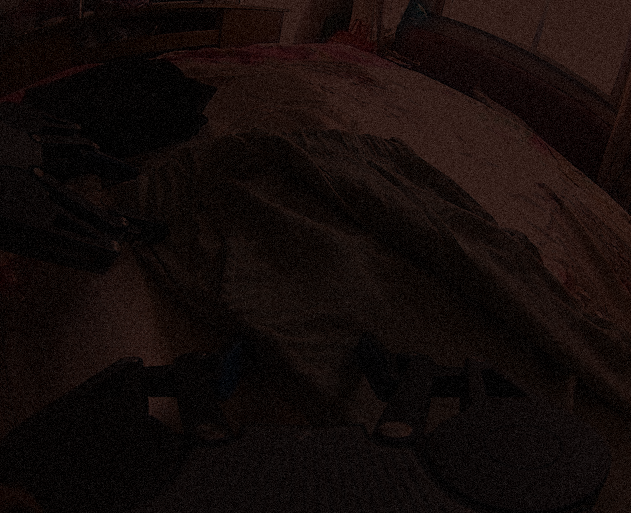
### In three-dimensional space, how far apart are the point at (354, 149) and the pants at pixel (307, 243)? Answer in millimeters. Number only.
152

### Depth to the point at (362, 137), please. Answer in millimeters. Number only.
328

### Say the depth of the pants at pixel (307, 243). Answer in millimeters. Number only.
189

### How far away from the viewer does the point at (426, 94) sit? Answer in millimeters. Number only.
752

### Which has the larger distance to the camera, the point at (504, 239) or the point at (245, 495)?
point at (504, 239)

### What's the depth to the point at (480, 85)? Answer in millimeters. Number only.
1578

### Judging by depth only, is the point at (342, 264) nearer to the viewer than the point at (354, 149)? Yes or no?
yes

